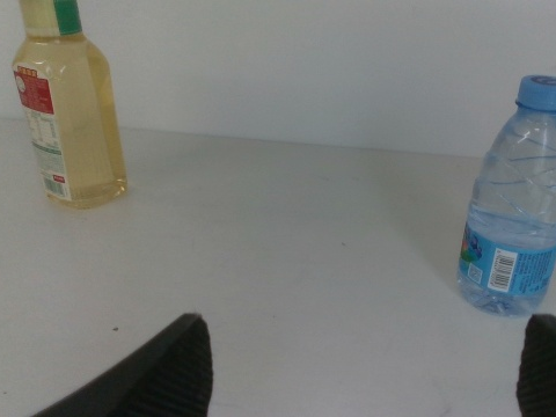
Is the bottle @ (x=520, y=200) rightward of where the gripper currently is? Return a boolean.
True

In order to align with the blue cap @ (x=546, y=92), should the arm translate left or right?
right

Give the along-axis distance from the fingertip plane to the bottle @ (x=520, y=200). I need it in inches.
9

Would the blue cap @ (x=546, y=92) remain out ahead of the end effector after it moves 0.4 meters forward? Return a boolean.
False

